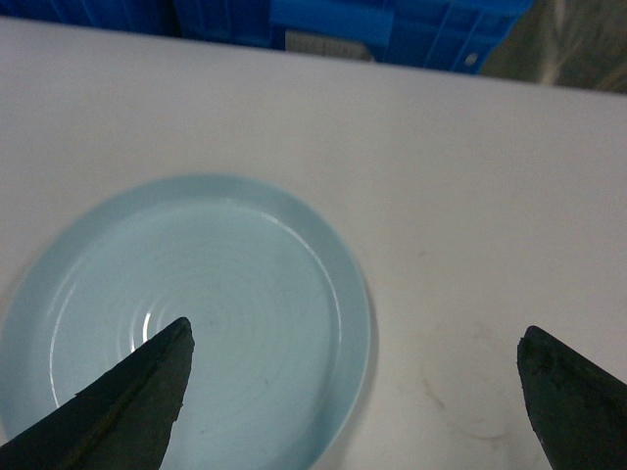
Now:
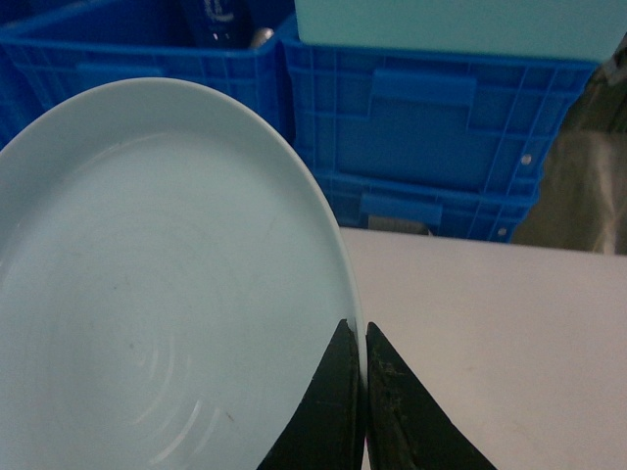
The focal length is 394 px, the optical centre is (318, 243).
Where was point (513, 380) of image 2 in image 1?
[478, 264]
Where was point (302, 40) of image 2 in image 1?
out of view
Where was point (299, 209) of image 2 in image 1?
moved
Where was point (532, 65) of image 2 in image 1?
out of view
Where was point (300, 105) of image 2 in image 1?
out of view
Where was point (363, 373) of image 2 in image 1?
on the gripper
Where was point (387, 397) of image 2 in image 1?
on the gripper
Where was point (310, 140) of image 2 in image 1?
out of view
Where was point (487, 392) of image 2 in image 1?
[443, 282]
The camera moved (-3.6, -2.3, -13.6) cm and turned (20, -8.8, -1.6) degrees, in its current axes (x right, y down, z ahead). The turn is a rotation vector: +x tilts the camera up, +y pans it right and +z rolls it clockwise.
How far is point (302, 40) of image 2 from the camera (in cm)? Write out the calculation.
In image 1: out of view, so can't triangulate
Estimated depth ≈ 40.8 cm
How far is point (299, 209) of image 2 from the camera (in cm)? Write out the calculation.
In image 1: it moved, so can't triangulate
Estimated depth ≈ 11.3 cm
